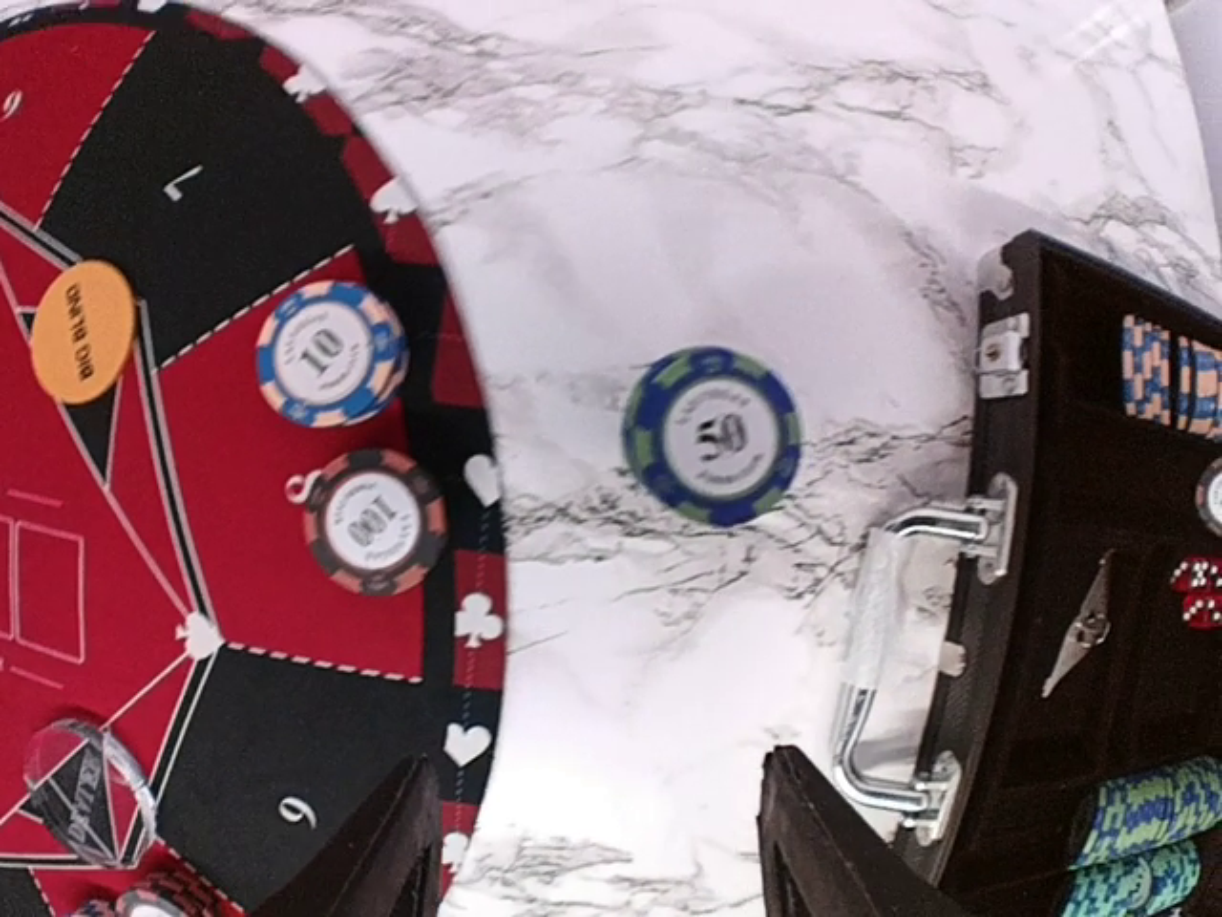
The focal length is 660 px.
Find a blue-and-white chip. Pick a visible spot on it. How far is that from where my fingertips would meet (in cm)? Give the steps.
Where the fingertips would meet: at (602, 787), depth ~ 9.4 cm
Blue-and-white chip: at (711, 430), depth ~ 14.5 cm
Ahead = object depth - fingertip depth = 14.5 - 9.4 = 5.1 cm
Right of the fingertips ~ 2.5 cm
Down from the fingertips ~ -5.7 cm
Total distance = sqrt(ahead**2 + right**2 + down**2) = sqrt(5.1**2 + 2.5**2 + (-5.7)**2) = 8.0 cm
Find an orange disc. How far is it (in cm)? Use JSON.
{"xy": [83, 335], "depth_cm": 17.6}
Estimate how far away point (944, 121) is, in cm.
21.3
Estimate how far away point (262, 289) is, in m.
0.185
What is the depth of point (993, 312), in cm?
20.1
